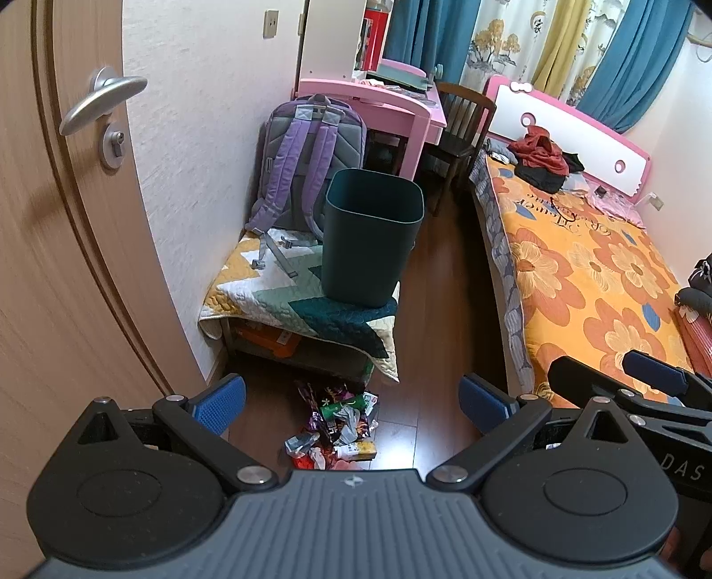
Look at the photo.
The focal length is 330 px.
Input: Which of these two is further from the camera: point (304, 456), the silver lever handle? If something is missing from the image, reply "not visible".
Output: point (304, 456)
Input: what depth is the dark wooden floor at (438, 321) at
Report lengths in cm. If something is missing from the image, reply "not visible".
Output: about 138.5 centimetres
